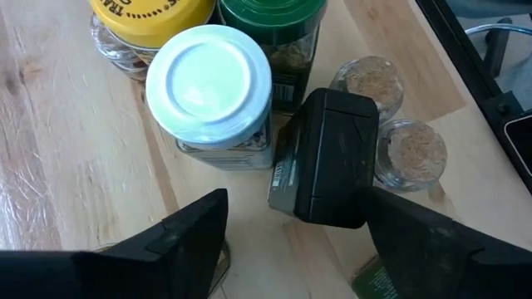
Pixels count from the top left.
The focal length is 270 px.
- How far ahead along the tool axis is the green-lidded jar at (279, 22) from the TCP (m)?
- About 0.012 meters.
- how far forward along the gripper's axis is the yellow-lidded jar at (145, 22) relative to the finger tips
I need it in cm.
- About 1.2 centimeters.
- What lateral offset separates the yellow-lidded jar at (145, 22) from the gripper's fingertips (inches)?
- 2.2 inches left.
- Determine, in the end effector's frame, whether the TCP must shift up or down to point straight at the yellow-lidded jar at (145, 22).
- Up.
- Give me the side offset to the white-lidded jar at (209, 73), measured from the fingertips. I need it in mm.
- 30 millimeters left.
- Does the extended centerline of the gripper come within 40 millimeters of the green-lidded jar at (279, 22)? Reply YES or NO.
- NO.
